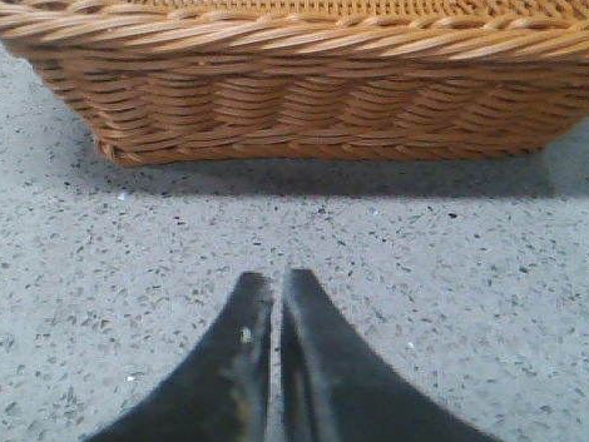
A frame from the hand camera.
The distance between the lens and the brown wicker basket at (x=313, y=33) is one hundred sixty-five millimetres.
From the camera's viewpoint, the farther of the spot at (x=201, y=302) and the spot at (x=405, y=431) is the spot at (x=201, y=302).
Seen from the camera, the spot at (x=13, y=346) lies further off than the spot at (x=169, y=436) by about one hundred four millimetres.
